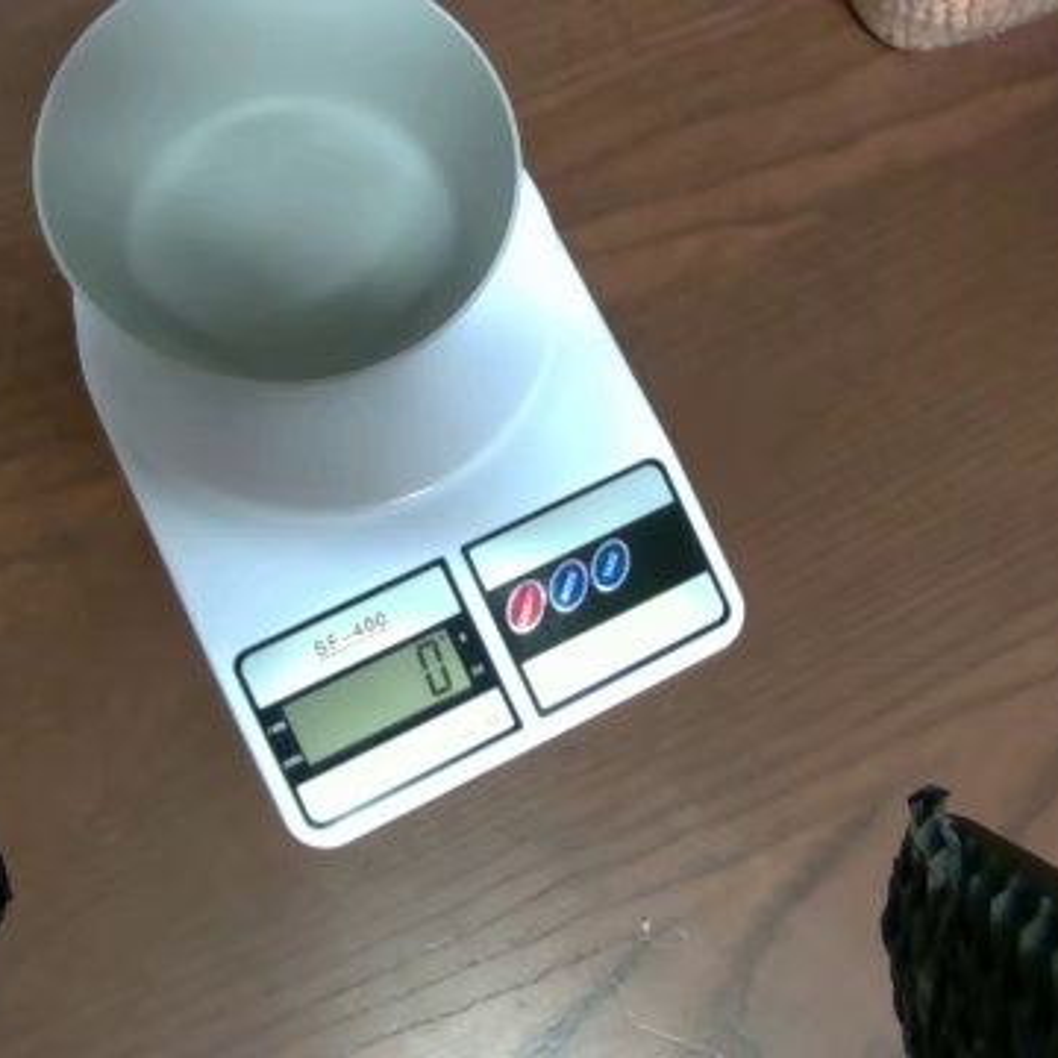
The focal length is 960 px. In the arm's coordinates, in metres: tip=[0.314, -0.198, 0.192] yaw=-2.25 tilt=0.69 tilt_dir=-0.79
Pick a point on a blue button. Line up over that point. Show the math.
Blue button: at (609, 556)
Going straight down, the gripper lands at: (389, 793)
Offset right in the image ≈ 0.066 m
Offset up in the image ≈ 0.070 m
Image right, in the arm's axes = (cos(yaw), sin(yaw)) = (cos(-2.25), sin(-2.25)) = (-0.628, -0.778)
Image up, in the arm's axes = (-sin(yaw), cos(yaw)) = (0.778, -0.628)
Move = offset right × image right + offset up × image up = 0.066 × (-0.628, -0.778) + 0.070 × (0.778, -0.628) = (0.013, -0.095) m
Target = tip + move = (0.314, -0.198) + (0.013, -0.095) = (0.327, -0.293) m
Length of the move = √(0.013² + (-0.095)²) = 0.096 m
Lined up before moving (within 0.02 m)? 0.096 ≥ 0.02, so no
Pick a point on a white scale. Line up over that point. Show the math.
White scale: at (454, 574)
Going straight down, the gripper lands at: (389, 793)
Offset right in the image ≈ 0.018 m
Offset up in the image ≈ 0.063 m
Image right, in the arm's axes = (cos(yaw), sin(yaw)) = (cos(-2.25), sin(-2.25)) = (-0.628, -0.778)
Image up, in the arm's axes = (-sin(yaw), cos(yaw)) = (0.778, -0.628)
Move = offset right × image right + offset up × image up = 0.018 × (-0.628, -0.778) + 0.063 × (0.778, -0.628) = (0.038, -0.054) m
Target = tip + move = (0.314, -0.198) + (0.038, -0.054) = (0.352, -0.252) m
Length of the move = √(0.038² + (-0.054)²) = 0.066 m
Lined up before moving (within 0.02 m)? 0.066 ≥ 0.02, so no
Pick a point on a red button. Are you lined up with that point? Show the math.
Red button: at (533, 598)
Going straight down, the gripper lands at: (389, 793)
Offset right in the image ≈ 0.042 m
Offset up in the image ≈ 0.057 m
Image right, in the arm's axes = (cos(yaw), sin(yaw)) = (cos(-2.25), sin(-2.25)) = (-0.628, -0.778)
Image up, in the arm's axes = (-sin(yaw), cos(yaw)) = (0.778, -0.628)
Move = offset right × image right + offset up × image up = 0.042 × (-0.628, -0.778) + 0.057 × (0.778, -0.628) = (0.018, -0.068) m
Target = tip + move = (0.314, -0.198) + (0.018, -0.068) = (0.332, -0.266) m
Length of the move = √(0.018² + (-0.068)²) = 0.070 m
Lined up (within 0.02 m)? 0.070 ≥ 0.02, so no
